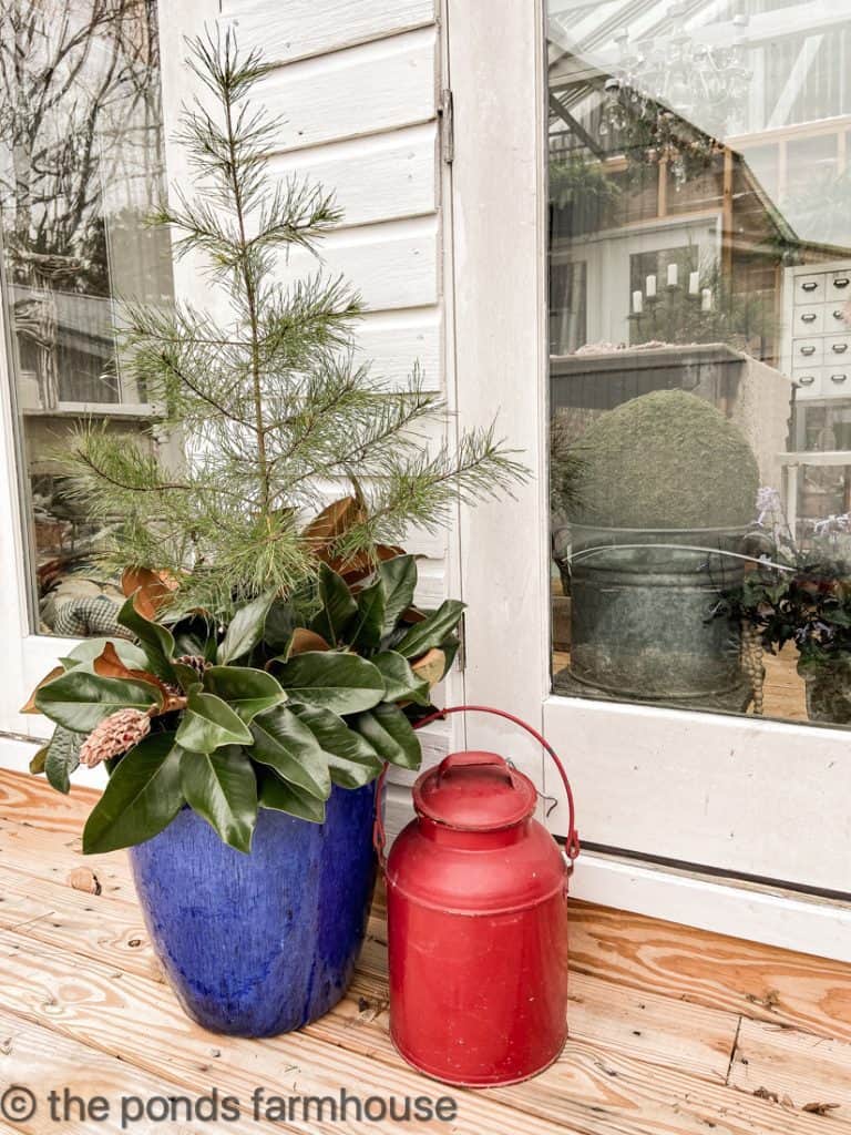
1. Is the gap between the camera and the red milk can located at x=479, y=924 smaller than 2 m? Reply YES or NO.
YES
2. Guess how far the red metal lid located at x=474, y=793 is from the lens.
approximately 1.45 m
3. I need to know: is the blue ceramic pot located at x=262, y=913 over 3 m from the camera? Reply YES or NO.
NO
